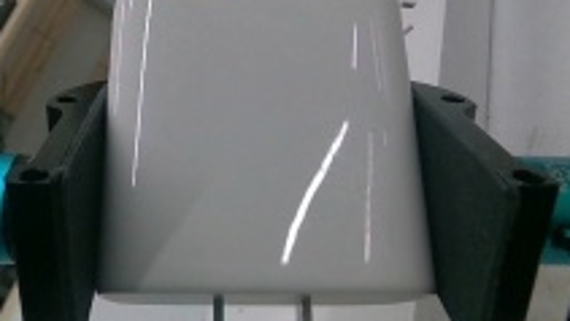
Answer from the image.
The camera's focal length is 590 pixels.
By what amount is the surface at (428,314) deeper than the surface at (122,33)?
=> by 8.4 centimeters
How far apart, point to point, are the surface at (217,22) and the surface at (252,103)?
=> roughly 1.4 centimeters
Estimate the true distance between the surface at (498,263) and the surface at (122,33).
=> I get 5.7 centimeters.
Depth to the surface at (252,103), please.
=> 8.0 centimeters, roughly.
The surface at (166,173) is how far from the camera?
=> 7.7 centimeters or so.
